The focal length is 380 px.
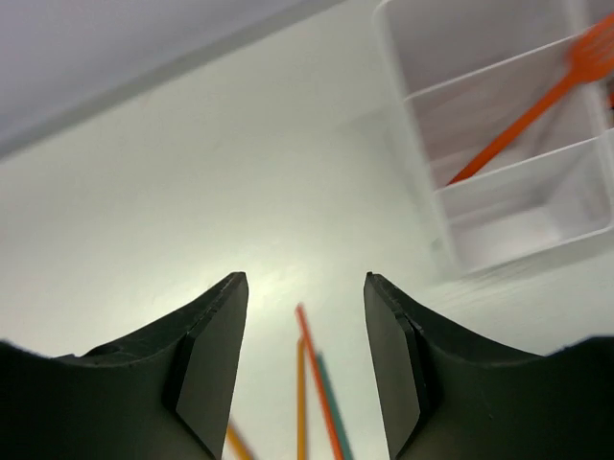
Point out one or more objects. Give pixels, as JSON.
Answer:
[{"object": "tray", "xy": [422, 192]}, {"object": "orange fork", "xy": [537, 110]}]

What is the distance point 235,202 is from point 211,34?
0.183m

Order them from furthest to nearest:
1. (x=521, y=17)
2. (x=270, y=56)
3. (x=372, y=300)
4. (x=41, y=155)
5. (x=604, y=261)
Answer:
(x=41, y=155), (x=270, y=56), (x=604, y=261), (x=521, y=17), (x=372, y=300)

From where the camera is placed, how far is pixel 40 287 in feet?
1.167

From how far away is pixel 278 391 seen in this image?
0.956 feet

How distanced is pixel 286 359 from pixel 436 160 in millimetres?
193

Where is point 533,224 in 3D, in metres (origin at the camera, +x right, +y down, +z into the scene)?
(0.170, -0.003, 0.277)

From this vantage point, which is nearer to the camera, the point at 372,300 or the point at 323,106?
the point at 372,300

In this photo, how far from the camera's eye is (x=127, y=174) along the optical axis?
1.202ft

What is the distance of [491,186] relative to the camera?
0.774 ft

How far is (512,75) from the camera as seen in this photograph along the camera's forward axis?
0.210m

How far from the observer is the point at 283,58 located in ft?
1.189

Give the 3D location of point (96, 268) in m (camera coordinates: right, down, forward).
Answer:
(-0.193, 0.038, 0.348)

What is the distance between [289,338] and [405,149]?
7.16 inches

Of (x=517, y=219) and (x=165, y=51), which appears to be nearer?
(x=517, y=219)

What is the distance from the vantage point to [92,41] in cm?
34.0

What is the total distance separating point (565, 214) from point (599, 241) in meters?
0.042

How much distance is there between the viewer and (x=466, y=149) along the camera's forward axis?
0.919 feet
